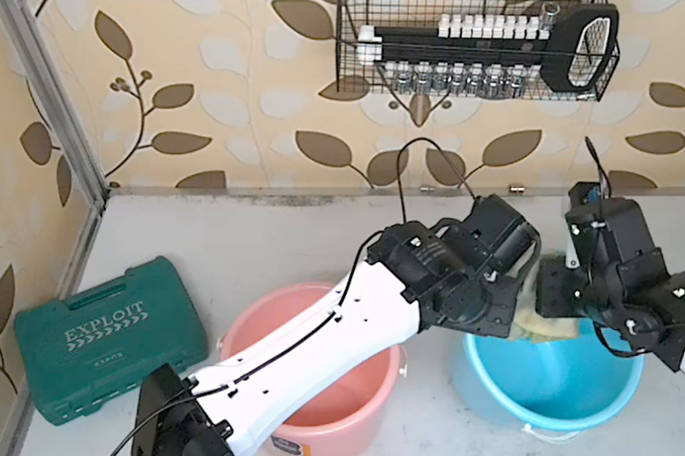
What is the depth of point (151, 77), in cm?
108.4
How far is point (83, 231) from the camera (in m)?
1.235
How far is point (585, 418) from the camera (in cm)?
74.4
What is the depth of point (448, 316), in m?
0.568
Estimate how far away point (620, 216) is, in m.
0.595
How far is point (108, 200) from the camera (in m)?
1.243
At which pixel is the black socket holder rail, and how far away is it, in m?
(499, 55), 0.871 m
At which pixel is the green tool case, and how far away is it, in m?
(82, 351), 0.962 m
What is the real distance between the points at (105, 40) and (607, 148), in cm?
85.2
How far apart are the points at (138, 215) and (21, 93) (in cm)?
27.6
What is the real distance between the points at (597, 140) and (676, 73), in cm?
16.2
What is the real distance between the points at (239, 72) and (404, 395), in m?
0.567
